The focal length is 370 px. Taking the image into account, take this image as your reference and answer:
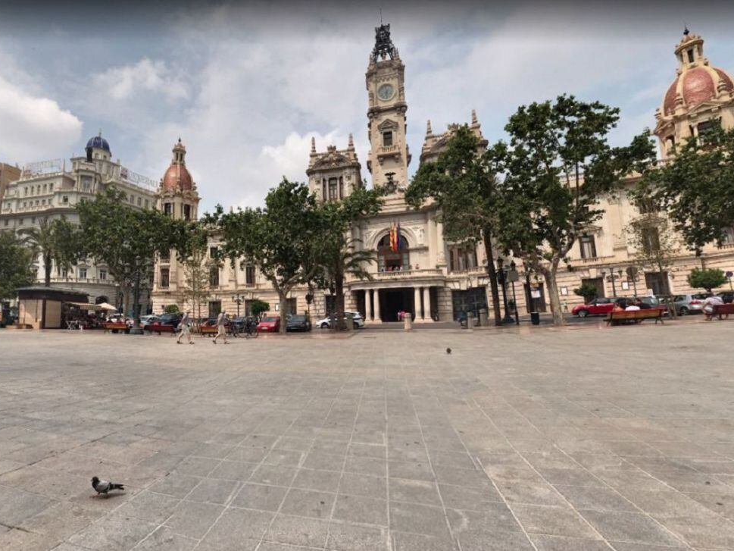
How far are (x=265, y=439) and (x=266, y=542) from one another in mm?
2195

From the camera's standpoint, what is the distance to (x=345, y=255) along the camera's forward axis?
91.4ft

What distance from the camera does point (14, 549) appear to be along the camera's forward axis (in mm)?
2394

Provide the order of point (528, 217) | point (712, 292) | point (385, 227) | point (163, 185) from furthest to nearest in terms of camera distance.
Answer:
point (163, 185) > point (385, 227) > point (712, 292) > point (528, 217)

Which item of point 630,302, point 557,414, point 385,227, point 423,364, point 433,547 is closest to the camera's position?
point 433,547

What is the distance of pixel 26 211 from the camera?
6948 centimetres

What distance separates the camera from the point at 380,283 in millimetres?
42977

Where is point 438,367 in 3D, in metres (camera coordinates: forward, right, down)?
(10.11, 1.98, 2.50)

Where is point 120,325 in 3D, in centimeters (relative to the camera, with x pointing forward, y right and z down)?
(2873, -1882, 381)

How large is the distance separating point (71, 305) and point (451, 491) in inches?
1620

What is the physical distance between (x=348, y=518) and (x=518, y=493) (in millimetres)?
1487

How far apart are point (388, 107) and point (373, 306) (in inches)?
1109

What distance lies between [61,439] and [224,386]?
356 centimetres

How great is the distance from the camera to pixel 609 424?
4933mm

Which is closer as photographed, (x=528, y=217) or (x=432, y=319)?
(x=528, y=217)

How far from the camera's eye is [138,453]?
4.15 m

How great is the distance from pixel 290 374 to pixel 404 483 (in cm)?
649

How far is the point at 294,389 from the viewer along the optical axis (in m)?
7.54

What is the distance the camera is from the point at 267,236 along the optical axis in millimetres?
25284

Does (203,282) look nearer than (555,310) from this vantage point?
No

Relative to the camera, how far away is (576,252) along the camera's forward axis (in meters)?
40.4

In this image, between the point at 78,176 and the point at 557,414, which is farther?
the point at 78,176

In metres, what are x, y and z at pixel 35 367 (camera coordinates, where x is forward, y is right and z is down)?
(9.95, -8.73, 2.43)
